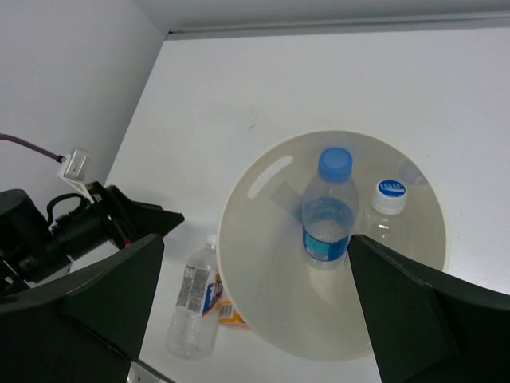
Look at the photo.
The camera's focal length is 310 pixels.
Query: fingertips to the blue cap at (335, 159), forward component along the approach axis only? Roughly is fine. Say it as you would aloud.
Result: Fourteen centimetres
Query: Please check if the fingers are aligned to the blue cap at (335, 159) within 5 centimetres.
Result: No
